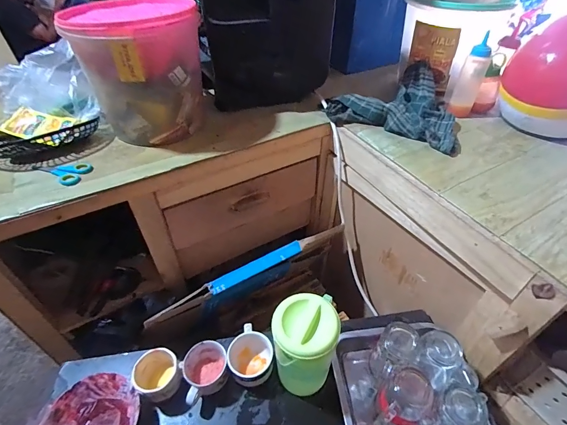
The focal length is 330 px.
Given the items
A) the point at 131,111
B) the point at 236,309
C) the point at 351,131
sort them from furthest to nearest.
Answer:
1. the point at 236,309
2. the point at 351,131
3. the point at 131,111

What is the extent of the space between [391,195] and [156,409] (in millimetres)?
626

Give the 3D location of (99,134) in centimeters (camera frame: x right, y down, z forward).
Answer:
(-41.9, -17.8, 76.0)

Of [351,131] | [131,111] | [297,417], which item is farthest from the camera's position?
[351,131]

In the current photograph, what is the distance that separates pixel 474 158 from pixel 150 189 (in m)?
0.690

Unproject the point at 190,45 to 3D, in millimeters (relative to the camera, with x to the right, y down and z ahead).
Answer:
(-186, -339, 667)

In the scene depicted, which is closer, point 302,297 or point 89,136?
point 302,297

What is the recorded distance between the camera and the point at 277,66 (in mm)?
830

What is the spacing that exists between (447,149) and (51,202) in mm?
788

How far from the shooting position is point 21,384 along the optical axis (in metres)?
1.380

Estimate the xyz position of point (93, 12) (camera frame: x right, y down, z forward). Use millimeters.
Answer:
(-381, -403, 668)

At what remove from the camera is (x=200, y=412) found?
0.631m

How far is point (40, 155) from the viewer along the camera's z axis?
725mm

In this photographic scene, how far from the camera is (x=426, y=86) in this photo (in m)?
0.822

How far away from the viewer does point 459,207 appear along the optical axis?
23.03 inches

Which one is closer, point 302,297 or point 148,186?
point 302,297

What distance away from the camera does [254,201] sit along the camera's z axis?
2.762 ft

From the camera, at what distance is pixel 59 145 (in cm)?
72.1

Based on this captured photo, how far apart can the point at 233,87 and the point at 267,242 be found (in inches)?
18.35

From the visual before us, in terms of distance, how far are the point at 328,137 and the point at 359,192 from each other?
0.538 ft

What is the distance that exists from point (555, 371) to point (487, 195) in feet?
1.074

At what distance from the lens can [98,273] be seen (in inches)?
34.78

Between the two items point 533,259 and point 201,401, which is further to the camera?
point 201,401
